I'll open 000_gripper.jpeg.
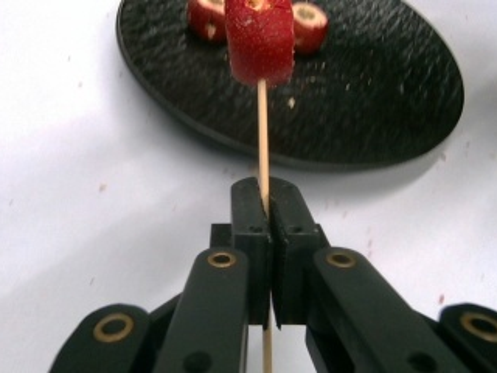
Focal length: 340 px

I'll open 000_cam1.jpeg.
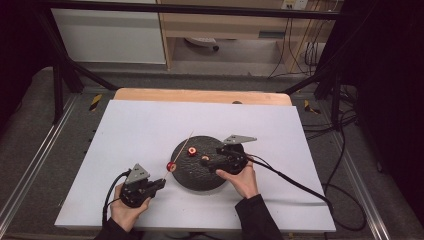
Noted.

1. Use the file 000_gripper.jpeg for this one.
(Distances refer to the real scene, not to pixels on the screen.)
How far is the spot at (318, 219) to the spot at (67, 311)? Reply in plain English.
Around 4.4 inches, point to point.
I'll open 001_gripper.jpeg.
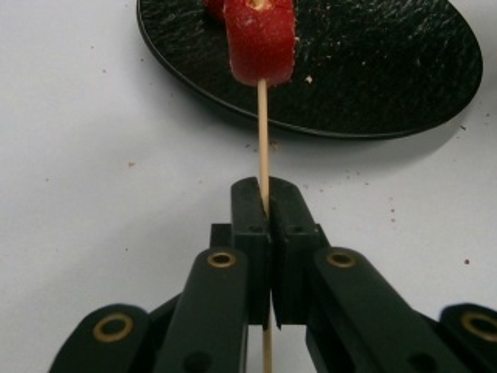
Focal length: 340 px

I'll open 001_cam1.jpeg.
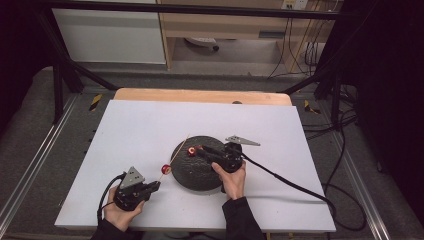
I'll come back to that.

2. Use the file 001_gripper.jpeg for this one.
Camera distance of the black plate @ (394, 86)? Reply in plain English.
Approximately 7.7 inches.
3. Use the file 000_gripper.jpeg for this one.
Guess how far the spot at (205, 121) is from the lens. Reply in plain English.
6.0 inches or so.
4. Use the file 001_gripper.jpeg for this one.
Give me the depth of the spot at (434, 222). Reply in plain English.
Approximately 6.4 inches.
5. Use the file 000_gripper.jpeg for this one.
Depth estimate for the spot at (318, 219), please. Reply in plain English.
6.3 inches from the camera.
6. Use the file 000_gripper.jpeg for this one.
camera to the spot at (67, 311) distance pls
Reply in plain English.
4.7 inches from the camera.
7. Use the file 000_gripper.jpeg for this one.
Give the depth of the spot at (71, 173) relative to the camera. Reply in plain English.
The spot at (71, 173) sits about 5.9 inches away.
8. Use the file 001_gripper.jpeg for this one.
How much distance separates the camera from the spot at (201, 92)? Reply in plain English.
I'd estimate 6.1 inches.
